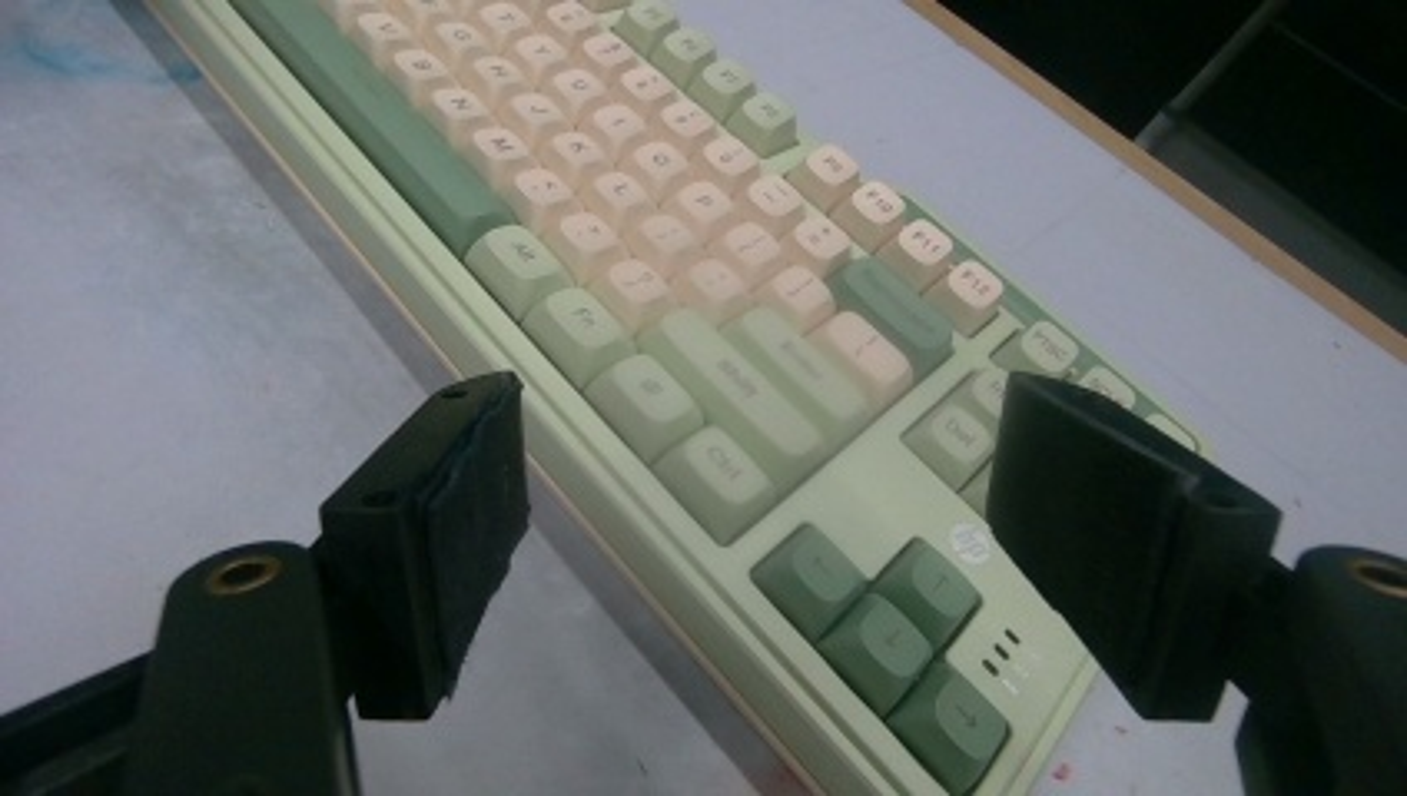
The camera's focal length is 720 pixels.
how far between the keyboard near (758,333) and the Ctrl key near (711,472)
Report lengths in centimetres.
4.3
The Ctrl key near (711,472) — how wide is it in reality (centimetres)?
2.1
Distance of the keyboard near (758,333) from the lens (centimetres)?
17.8
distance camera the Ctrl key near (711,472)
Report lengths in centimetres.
15.2
